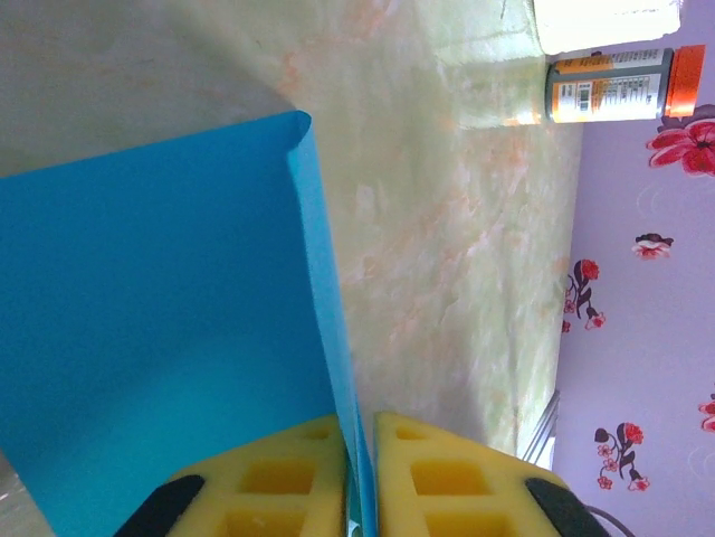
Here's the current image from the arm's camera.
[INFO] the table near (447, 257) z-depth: 24.5 centimeters
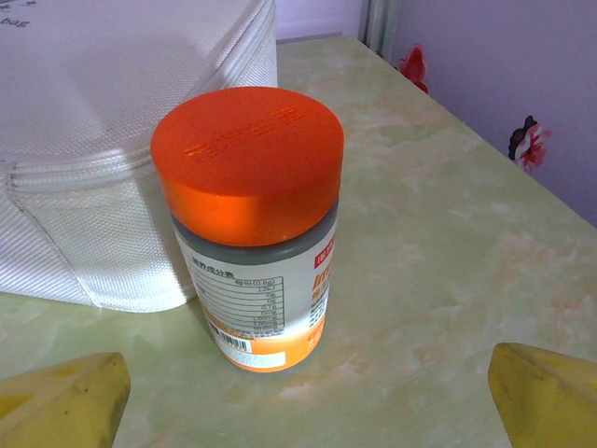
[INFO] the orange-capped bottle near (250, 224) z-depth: 9.0 centimeters
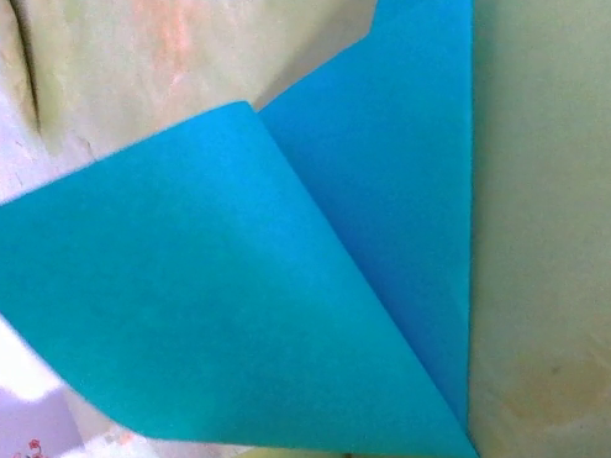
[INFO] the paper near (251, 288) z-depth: 5.7 centimeters
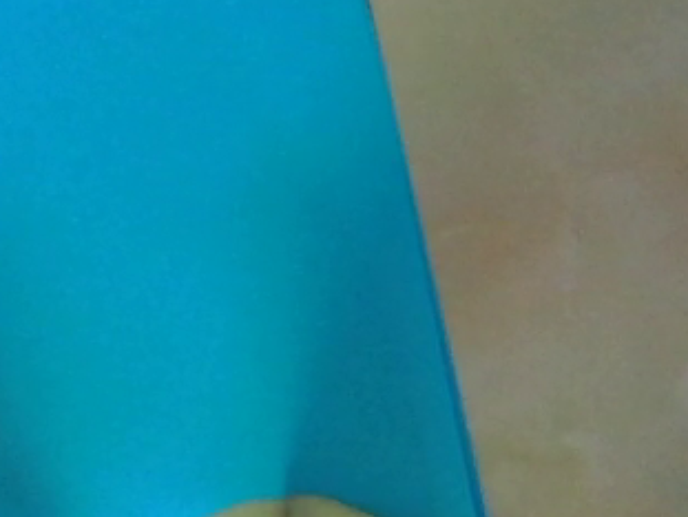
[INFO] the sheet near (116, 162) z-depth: 9.3 centimeters
